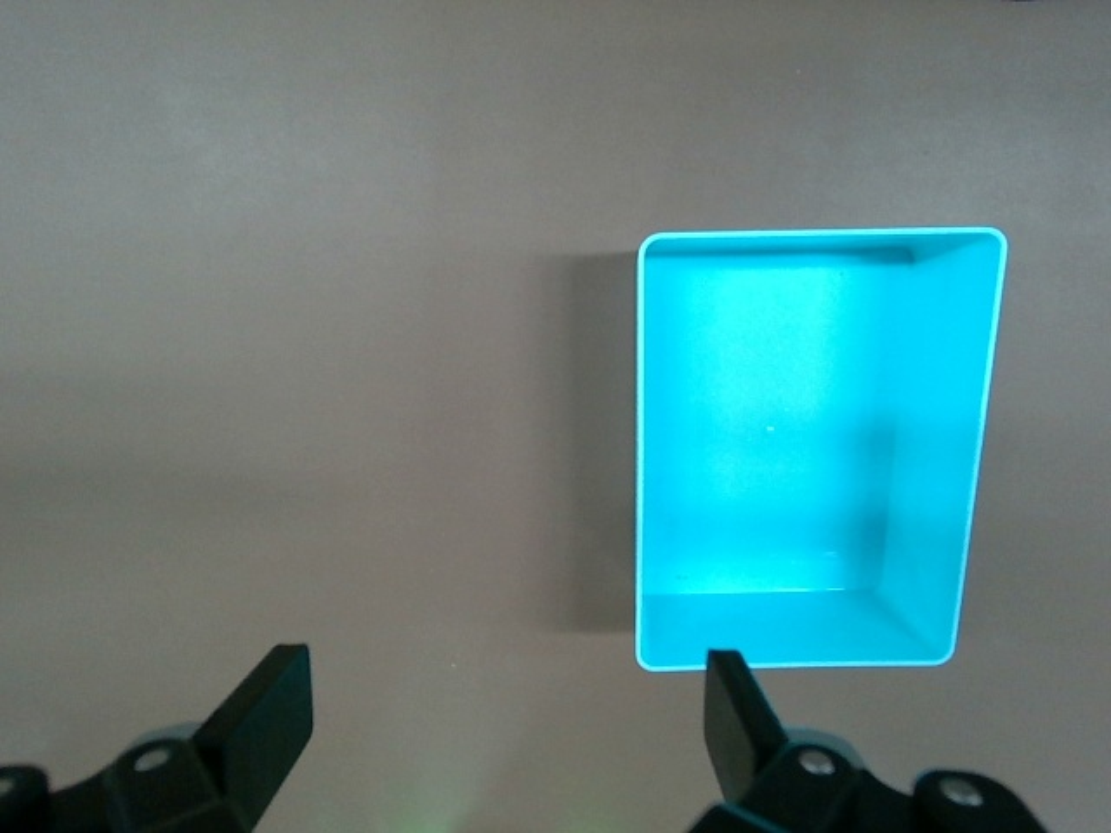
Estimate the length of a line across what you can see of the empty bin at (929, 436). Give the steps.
Actual span ≈ 25.2 cm
Edges: (636, 449), (981, 449)
Span in pixels = 981 − 636 = 345 px
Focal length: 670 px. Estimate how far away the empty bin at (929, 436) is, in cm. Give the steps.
Depth = focal length × actual span ÷ span in pixels = 670 × 25.2 ÷ 345 = 48.9 cm
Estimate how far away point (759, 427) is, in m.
0.56
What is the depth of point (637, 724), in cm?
63.1
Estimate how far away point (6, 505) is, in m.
0.58
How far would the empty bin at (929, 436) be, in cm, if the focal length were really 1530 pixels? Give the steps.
Depth = focal length × actual span ÷ span in pixels = 1530 × 25.2 ÷ 345 = 111.8 cm
